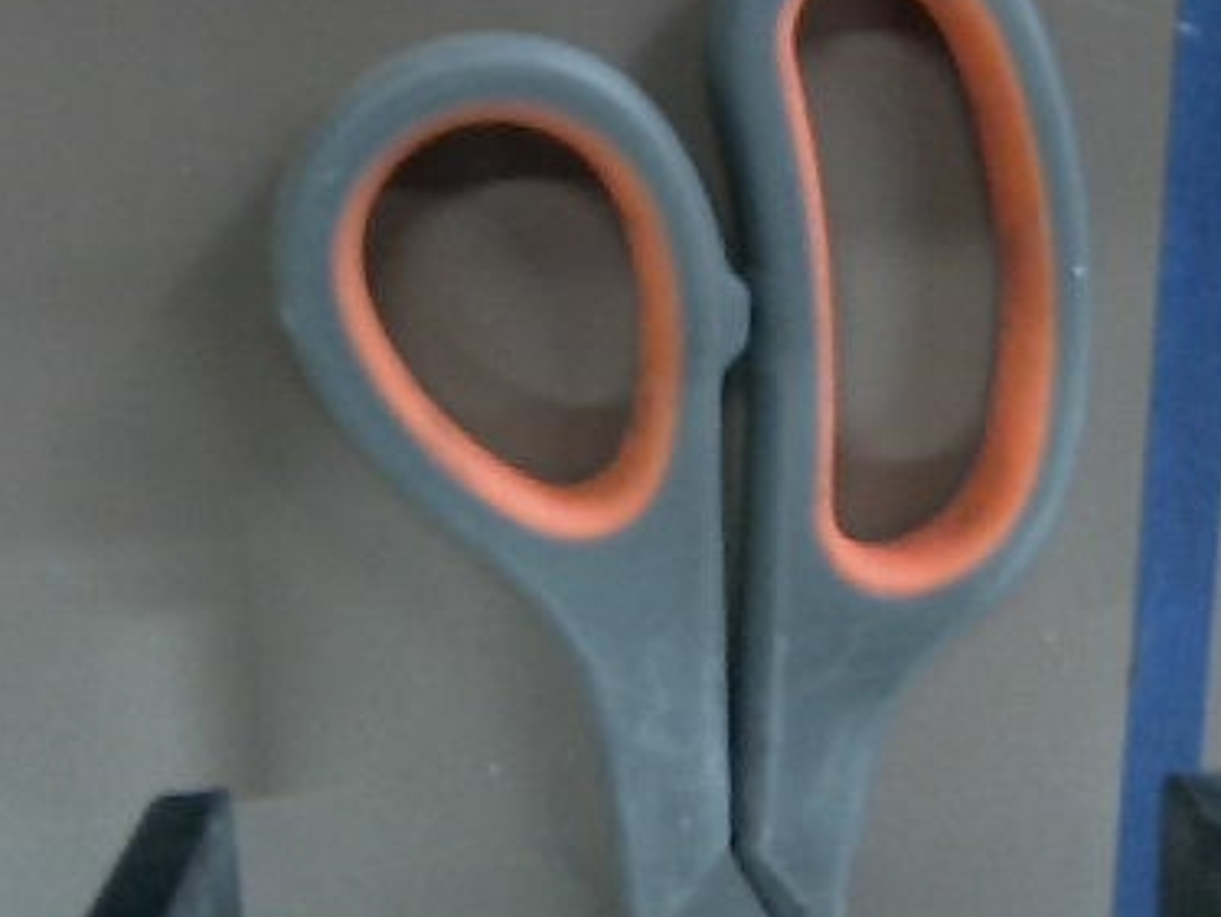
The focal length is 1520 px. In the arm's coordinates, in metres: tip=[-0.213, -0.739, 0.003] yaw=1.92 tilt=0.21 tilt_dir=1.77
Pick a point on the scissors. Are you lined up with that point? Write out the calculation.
Scissors: pixel (739, 742)
Spot straight below the gripper: (687, 821)
Error right in the picture ≈ 0.006 m
Error up in the picture ≈ 0.008 m
Picture right, in the arm's axes = (cos(yaw), sin(yaw)) = (cos(1.92), sin(1.92)) = (-0.342, 0.940)
Picture up, in the arm's axes = (-sin(yaw), cos(yaw)) = (-0.940, -0.342)
Move = error right · picture right + error up · picture up = 0.006 · (-0.342, 0.940) + 0.008 · (-0.940, -0.342) = (-0.010, 0.003) m
New position = tip + move = (-0.213, -0.739) + (-0.010, 0.003) = (-0.223, -0.736) m
Length of the move = √((-0.010)² + 0.003²) = 0.010 m
Lined up (within 0.02 m)? 0.010 < 0.02, so yes
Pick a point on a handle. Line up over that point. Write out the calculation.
Handle: pixel (847, 615)
Spot straight below the gripper: (687, 821)
Error right in the picture ≈ 0.017 m
Error up in the picture ≈ 0.021 m
Picture right, in the arm's axes = (cos(yaw), sin(yaw)) = (cos(1.92), sin(1.92)) = (-0.342, 0.940)
Picture up, in the arm's axes = (-sin(yaw), cos(yaw)) = (-0.940, -0.342)
Move = error right · picture right + error up · picture up = 0.017 · (-0.342, 0.940) + 0.021 · (-0.940, -0.342) = (-0.026, 0.009) m
New position = tip + move = (-0.213, -0.739) + (-0.026, 0.009) = (-0.239, -0.730) m
Length of the move = √((-0.026)² + 0.009²) = 0.028 m
Already lined up (within 0.02 m)? 0.028 ≥ 0.02, so no
